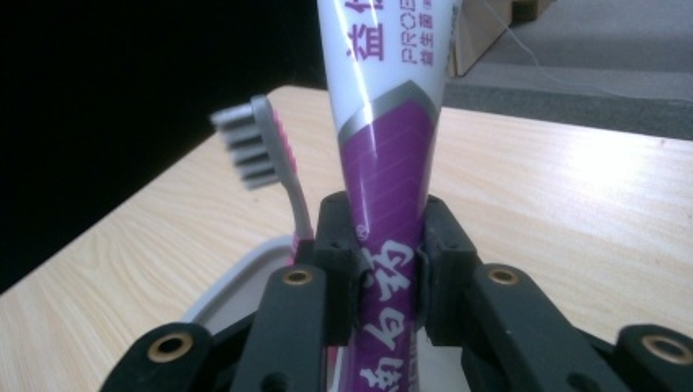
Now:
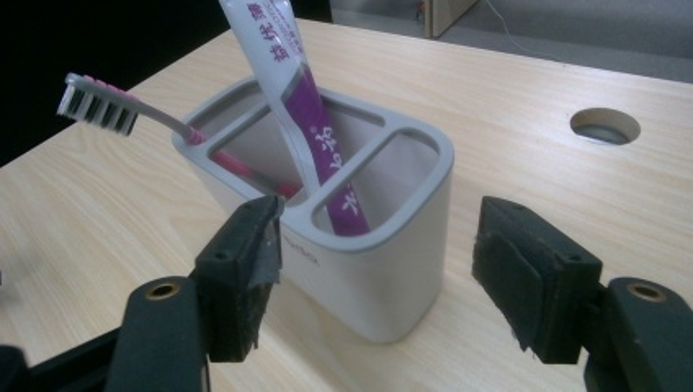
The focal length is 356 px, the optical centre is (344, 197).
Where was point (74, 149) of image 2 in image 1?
[86, 264]
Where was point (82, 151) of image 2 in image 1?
[94, 266]
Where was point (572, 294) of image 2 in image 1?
on the gripper
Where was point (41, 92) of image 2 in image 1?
[64, 187]
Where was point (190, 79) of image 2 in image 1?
[210, 170]
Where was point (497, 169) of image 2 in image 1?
[607, 307]
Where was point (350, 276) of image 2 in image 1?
out of view
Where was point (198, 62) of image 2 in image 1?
[219, 150]
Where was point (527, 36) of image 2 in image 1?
[559, 66]
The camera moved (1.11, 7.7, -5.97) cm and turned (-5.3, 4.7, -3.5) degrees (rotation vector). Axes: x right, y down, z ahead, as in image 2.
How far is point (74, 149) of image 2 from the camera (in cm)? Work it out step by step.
Match in image 1: (86, 264)
Lens distortion: small
Without the rotation = (86, 264) rotated by (5.3, -4.7, 3.5) degrees = (39, 216)
Parallax in y = 216 − 149 = 67 px
Pixels from centre = 216 − 197 = 19 px
Depth = (focal length × move down − pixels from centre × move ahead) / parallax = (356 × 7.7 − 19 × (-5.97)) / 67 = (2741.2 − (-113.43)) / 67 = 2854.63 / 67 = 42.6 cm
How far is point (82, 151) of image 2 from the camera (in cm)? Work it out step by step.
Match in image 1: (94, 266)
Lens distortion: small
Without the rotation = (94, 266) rotated by (5.3, -4.7, 3.5) degrees = (48, 219)
Parallax in y = 219 − 151 = 68 px
Pixels from centre = 219 − 197 = 22 px
Depth = (focal length × move down − pixels from centre × move ahead) / parallax = (356 × 7.7 − 22 × (-5.97)) / 68 = (2741.2 − (-131.34)) / 68 = 2872.54 / 68 = 42.2 cm
